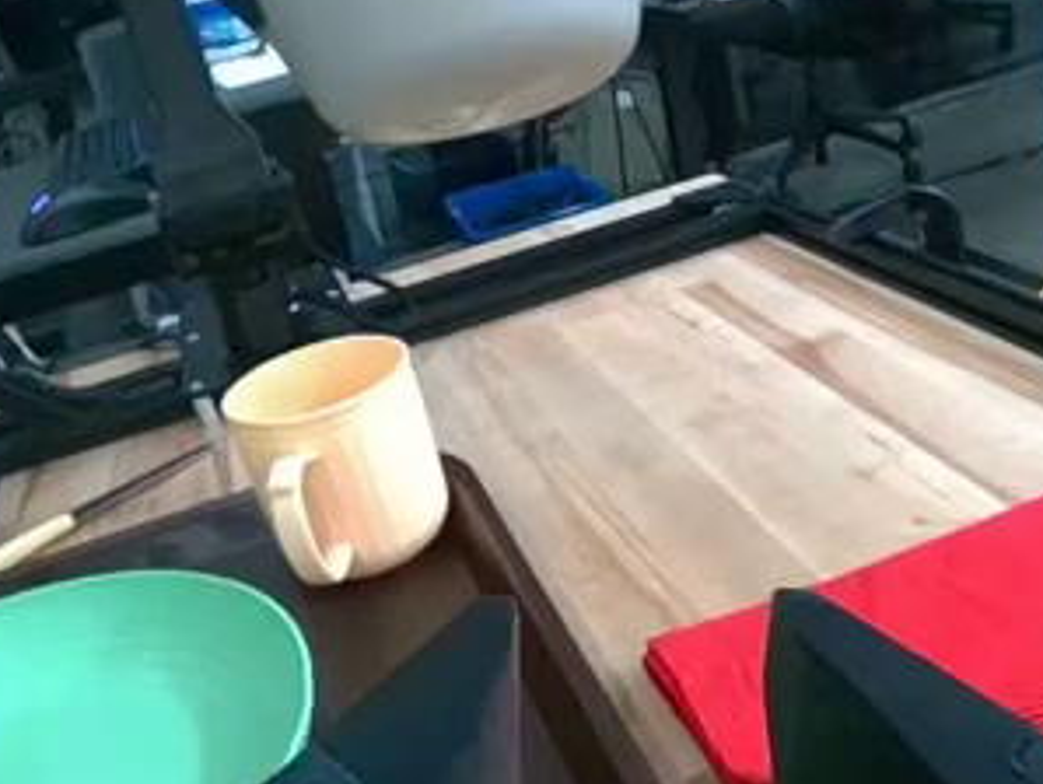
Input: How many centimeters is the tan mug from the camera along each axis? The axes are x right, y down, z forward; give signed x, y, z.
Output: -8.1, -1.0, 47.2
